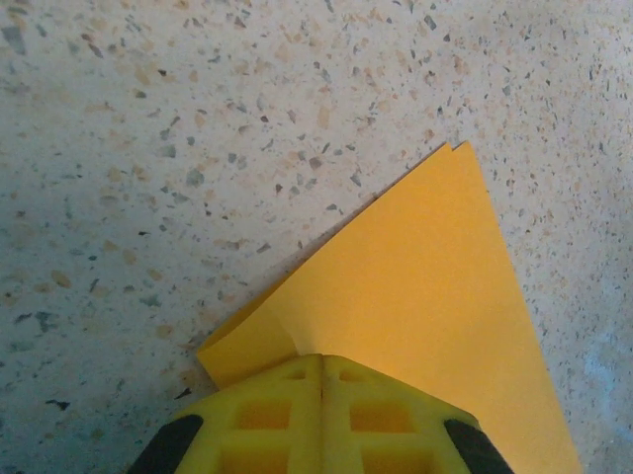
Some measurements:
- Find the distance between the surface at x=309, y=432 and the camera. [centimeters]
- 6.0 cm.
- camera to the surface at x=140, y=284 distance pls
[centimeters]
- 7.4 cm.
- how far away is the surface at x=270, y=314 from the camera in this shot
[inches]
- 3.4 in.
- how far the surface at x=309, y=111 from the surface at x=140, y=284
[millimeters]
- 54 mm.
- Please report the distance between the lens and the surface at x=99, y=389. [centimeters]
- 7.1 cm.
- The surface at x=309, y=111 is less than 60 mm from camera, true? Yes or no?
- No.
